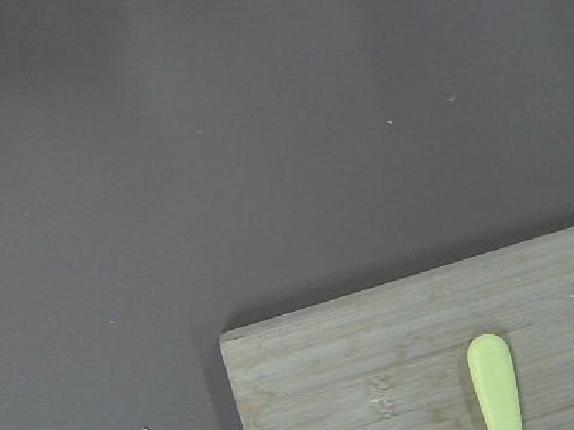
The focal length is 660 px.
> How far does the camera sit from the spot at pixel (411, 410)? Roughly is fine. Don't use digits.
thirty-four centimetres
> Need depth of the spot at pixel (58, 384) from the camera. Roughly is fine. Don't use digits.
thirty-four centimetres
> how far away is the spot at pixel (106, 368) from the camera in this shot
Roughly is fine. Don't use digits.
thirty-four centimetres
